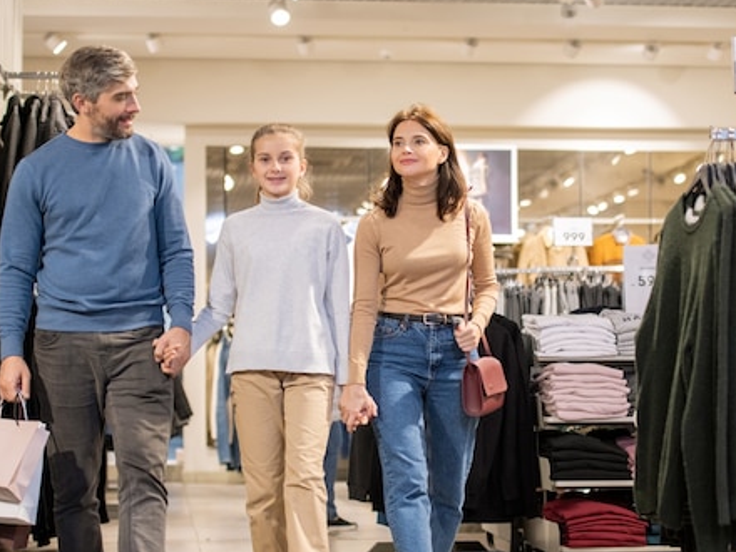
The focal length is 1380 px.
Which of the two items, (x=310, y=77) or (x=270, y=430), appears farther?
(x=310, y=77)

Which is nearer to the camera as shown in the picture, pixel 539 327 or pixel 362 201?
pixel 539 327

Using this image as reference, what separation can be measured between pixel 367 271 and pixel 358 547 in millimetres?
2957

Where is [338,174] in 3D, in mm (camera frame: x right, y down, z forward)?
(-248, -859, 11773)

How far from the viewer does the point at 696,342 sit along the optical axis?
10.6ft

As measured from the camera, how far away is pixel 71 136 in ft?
12.9

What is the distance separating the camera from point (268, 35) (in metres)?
10.6

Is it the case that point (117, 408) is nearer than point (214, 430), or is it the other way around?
point (117, 408)

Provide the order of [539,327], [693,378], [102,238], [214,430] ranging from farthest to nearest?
[214,430] → [539,327] → [102,238] → [693,378]

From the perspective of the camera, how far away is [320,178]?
38.8 feet

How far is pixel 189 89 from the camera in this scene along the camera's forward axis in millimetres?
11344

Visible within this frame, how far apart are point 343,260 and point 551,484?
5.86 feet

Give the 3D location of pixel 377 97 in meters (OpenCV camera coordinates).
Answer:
(0.08, -1.46, 11.36)

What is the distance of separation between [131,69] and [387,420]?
3.97ft

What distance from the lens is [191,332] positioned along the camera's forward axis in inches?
151

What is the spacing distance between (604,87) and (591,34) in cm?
107

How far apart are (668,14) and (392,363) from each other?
274 inches

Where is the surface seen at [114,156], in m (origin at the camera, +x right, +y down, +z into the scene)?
(-0.70, -0.33, 3.88)

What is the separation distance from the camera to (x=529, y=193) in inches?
461

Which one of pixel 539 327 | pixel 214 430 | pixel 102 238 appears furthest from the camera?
pixel 214 430

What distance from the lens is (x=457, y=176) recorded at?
13.5 feet

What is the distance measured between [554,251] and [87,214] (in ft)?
22.0

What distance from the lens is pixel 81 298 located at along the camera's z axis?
3.78m
